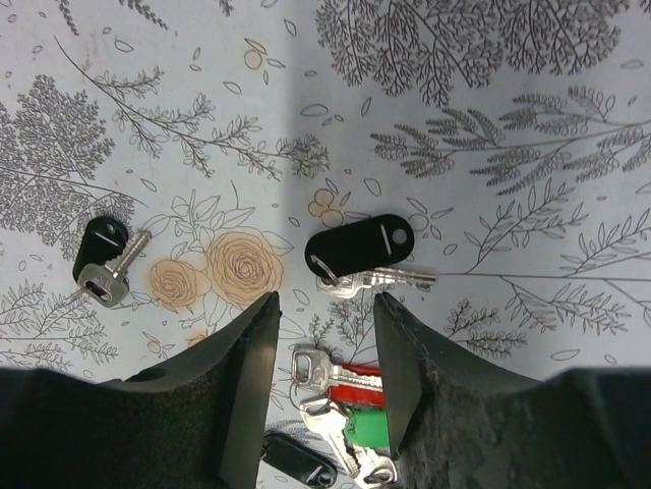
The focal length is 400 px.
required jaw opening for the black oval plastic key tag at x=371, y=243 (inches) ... 0.8
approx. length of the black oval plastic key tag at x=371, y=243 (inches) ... 1.9
